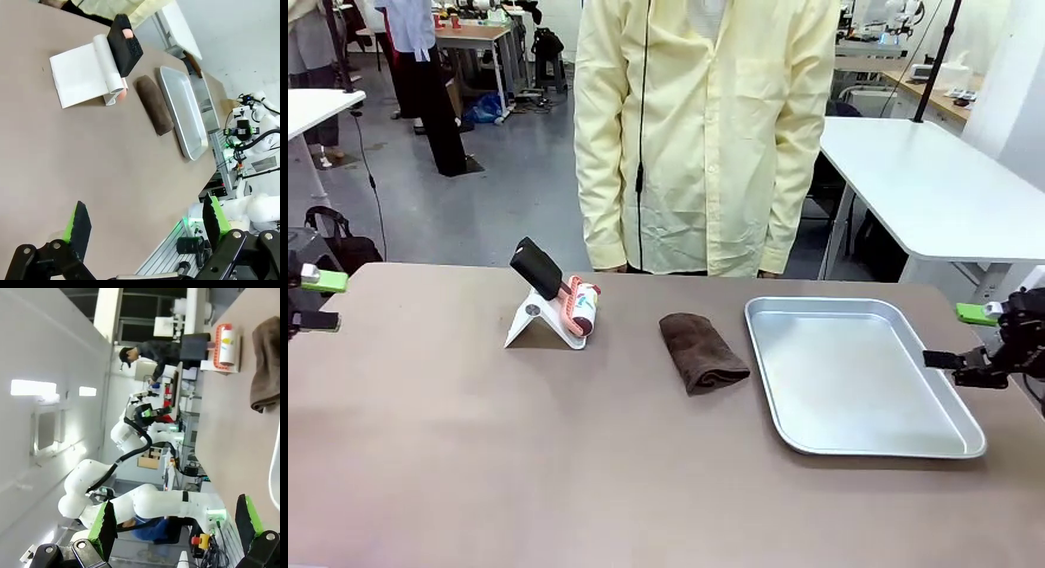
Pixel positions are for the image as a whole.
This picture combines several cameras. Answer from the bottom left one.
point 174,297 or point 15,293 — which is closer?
point 15,293

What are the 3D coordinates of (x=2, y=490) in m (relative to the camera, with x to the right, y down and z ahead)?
(-1.470, 0.666, 2.053)

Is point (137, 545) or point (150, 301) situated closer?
point (137, 545)

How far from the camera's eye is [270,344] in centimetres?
33.5

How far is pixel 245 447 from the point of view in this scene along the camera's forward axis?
18.51 inches

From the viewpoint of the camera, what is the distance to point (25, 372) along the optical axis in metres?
2.334

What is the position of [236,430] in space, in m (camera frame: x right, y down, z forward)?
(0.246, 0.004, 0.538)

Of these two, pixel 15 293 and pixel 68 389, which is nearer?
pixel 15 293

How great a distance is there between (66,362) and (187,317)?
2.218m

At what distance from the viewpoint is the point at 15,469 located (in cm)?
230.3

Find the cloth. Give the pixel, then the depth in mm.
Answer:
(267, 362), 358 mm

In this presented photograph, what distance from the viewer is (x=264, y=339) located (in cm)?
35.5

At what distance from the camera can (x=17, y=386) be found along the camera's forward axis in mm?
2212

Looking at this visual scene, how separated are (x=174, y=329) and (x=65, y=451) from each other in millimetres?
3406

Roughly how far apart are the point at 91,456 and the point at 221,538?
451.2cm

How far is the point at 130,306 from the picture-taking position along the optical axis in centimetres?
540.2

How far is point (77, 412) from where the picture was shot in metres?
4.072

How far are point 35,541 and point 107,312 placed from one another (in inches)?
204.86

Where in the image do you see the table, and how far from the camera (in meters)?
(226, 449), 0.598 meters
